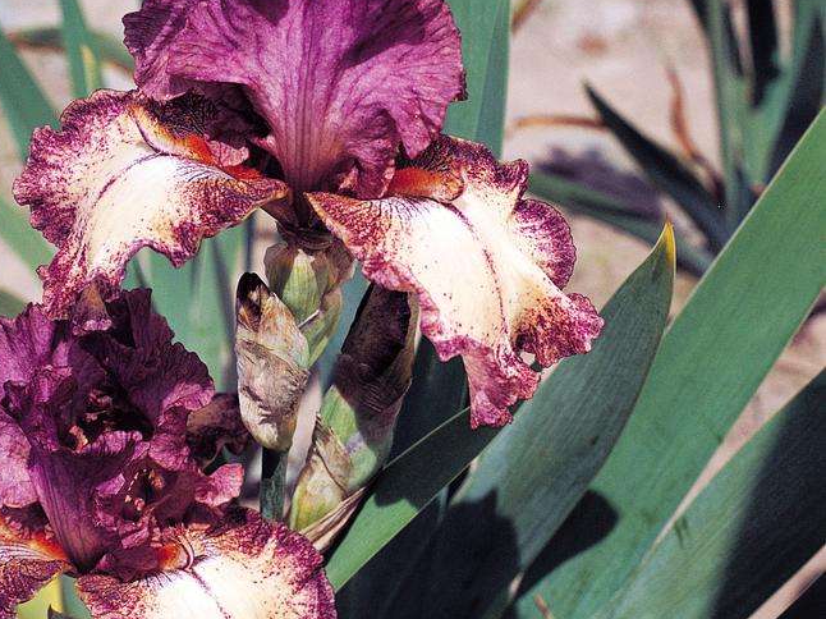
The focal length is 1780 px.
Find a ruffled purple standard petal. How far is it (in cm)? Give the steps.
Pixel: (313, 32)
Opposite edges: (129, 14), (459, 55)
Span in pixels = √((459 - 129)² + (55 - 14)²) = 333 px
Actual span ≈ 7.4 cm
Distance from the camera = focal length × actual span / span in pixels = 1780 × 7.4 / 333 = 39.6 cm
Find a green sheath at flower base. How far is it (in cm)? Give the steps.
Pixel: (357, 415)
Opposite edges: (313, 542), (398, 292)
Span in pixels = √((398 - 313)² + (542 - 292)²) = 264 px
Actual span ≈ 6.4 cm
Distance from the camera = focal length × actual span / span in pixels = 1780 × 6.4 / 264 = 43.2 cm
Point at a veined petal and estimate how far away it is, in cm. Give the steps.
Pixel: (472, 267)
Opposite edges: (395, 175), (551, 362)
Span in pixels = √((551 - 395)² + (362 - 175)²) = 244 px
Actual span ≈ 5.4 cm
Distance from the camera = focal length × actual span / span in pixels = 1780 × 5.4 / 244 = 39.4 cm
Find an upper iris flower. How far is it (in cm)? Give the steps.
Pixel: (316, 136)
Opposite edges: (127, 33), (597, 320)
Span in pixels = √((597 - 127)² + (320 - 33)²) = 551 px
Actual span ≈ 12.3 cm
Distance from the camera = focal length × actual span / span in pixels = 1780 × 12.3 / 551 = 39.7 cm
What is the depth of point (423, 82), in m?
0.396
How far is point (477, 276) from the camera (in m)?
0.388
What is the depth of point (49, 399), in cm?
42.0
